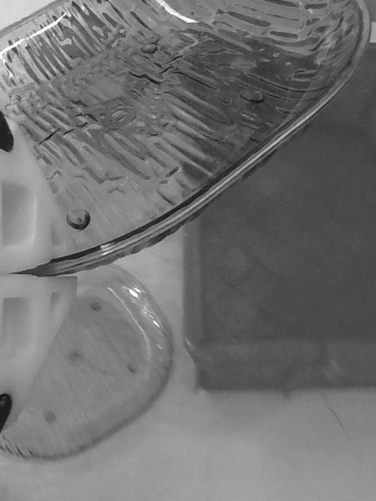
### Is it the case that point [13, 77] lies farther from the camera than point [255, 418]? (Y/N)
N

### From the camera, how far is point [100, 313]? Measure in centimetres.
31.9 cm

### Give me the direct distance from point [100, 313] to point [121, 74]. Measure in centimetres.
20.6 cm

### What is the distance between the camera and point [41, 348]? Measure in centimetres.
7.3 cm

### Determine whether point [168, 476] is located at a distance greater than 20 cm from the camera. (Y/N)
Y

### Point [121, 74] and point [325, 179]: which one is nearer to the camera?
Point [121, 74]

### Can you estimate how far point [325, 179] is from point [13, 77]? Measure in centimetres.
34.1 cm

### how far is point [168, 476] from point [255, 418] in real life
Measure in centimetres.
7.2 cm

